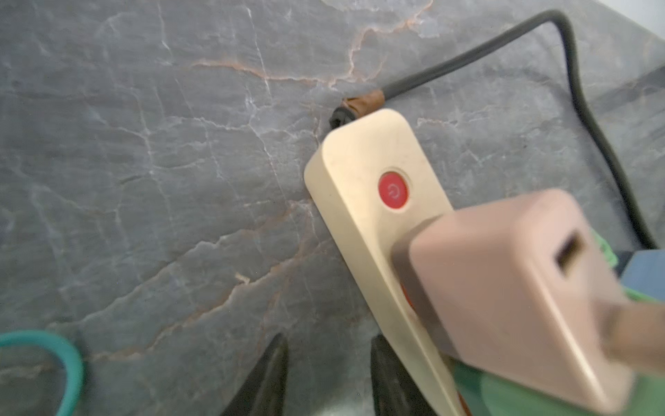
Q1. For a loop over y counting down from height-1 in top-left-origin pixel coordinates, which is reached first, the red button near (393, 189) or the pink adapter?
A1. The pink adapter

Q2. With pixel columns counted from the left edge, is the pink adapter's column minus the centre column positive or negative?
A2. Positive

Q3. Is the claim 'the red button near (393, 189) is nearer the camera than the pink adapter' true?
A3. No

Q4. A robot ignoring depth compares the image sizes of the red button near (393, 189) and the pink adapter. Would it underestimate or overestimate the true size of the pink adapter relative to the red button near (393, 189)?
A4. Overestimate

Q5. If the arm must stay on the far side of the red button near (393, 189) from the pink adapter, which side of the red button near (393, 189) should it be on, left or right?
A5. Left

